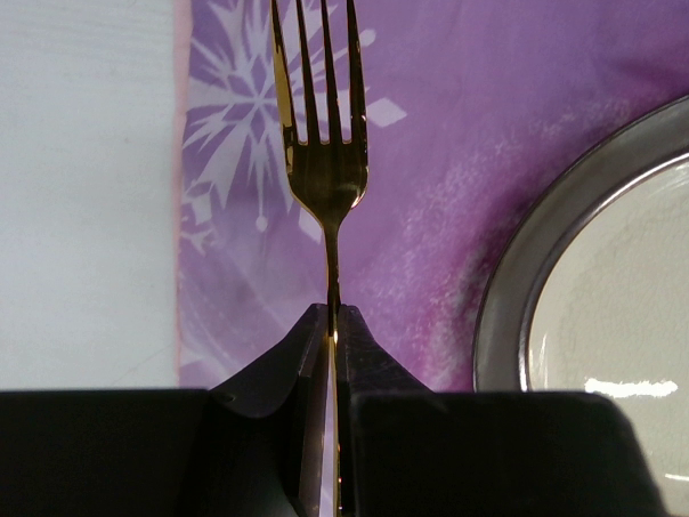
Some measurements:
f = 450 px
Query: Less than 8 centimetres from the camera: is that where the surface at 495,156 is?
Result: No
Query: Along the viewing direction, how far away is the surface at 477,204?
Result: 19.7 centimetres
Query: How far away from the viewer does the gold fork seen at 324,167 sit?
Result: 12.8 centimetres
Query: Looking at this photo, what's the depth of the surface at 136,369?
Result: 25.4 centimetres
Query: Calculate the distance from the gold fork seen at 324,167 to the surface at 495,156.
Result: 9.7 centimetres
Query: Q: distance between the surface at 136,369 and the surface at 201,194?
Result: 11.3 centimetres
